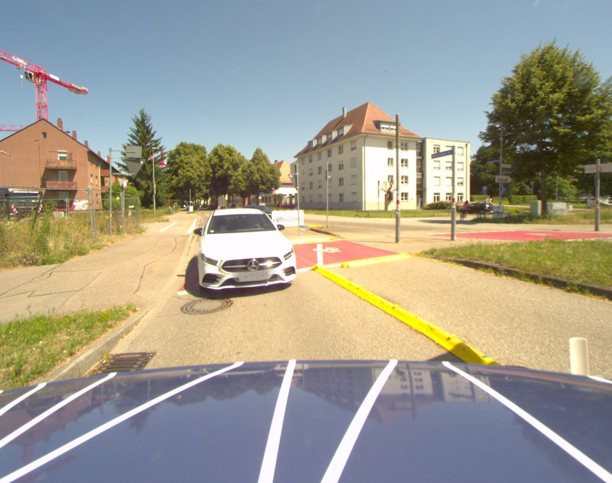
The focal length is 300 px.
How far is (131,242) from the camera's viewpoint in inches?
482

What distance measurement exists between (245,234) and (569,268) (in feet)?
22.8

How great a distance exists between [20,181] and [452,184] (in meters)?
63.9

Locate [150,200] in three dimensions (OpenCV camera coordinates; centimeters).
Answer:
(-2689, -714, 5002)

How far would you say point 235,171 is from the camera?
220ft

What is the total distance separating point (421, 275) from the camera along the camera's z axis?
22.1 feet

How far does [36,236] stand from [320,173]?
5265 centimetres

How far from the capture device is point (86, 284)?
635 centimetres

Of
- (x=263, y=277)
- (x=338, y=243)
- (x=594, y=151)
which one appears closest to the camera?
(x=263, y=277)

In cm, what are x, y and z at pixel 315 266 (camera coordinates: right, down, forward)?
(24, 62, 791)

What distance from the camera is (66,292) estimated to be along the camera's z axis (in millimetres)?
5797

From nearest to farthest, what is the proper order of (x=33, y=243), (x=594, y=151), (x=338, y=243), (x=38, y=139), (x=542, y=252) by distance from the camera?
1. (x=33, y=243)
2. (x=542, y=252)
3. (x=338, y=243)
4. (x=594, y=151)
5. (x=38, y=139)

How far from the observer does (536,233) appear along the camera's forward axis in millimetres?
15518

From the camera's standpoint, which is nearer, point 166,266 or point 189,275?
point 189,275

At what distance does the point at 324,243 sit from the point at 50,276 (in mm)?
8415

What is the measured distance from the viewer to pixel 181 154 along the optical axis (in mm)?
74722

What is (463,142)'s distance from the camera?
52.6 metres

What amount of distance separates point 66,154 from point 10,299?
43978 millimetres

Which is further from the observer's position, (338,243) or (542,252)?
(338,243)

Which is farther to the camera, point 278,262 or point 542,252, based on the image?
point 542,252

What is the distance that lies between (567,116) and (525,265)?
18895 mm

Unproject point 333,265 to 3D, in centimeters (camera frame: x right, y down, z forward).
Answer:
(72, 60, 799)

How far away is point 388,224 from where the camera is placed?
22200mm
